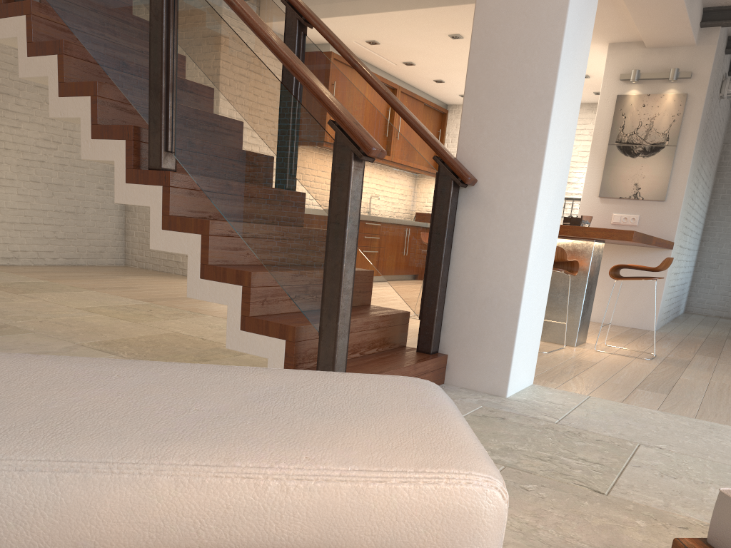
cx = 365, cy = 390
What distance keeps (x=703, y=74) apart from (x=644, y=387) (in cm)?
406

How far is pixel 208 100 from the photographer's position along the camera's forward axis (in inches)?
103

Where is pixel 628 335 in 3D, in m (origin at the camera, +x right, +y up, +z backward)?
(2.56, 0.53, -6.05)

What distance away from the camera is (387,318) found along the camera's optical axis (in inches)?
124

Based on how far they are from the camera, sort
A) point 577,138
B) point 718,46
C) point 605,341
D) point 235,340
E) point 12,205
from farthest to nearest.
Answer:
point 577,138
point 12,205
point 718,46
point 605,341
point 235,340

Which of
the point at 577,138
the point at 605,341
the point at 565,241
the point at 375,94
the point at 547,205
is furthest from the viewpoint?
the point at 577,138

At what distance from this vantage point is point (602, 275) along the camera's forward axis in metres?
6.75

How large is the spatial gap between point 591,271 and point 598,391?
1733 mm

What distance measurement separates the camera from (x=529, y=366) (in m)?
3.38

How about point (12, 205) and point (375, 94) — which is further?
point (375, 94)

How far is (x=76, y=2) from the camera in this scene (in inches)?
116

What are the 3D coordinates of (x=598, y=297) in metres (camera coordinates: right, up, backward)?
(2.55, 1.01, -6.80)

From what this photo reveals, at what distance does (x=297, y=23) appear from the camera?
10.9 feet

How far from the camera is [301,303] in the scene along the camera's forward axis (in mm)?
2546

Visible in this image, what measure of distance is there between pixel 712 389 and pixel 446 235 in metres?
2.05

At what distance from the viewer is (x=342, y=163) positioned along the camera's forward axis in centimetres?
229

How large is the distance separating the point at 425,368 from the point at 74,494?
248 centimetres

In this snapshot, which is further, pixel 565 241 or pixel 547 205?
pixel 565 241

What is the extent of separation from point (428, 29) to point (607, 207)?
2.65m

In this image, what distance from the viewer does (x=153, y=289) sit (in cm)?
592

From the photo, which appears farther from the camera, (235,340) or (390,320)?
(390,320)

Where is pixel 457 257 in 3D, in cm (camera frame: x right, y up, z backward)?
(47, 67, -316)

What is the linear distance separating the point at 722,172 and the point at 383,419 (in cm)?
989
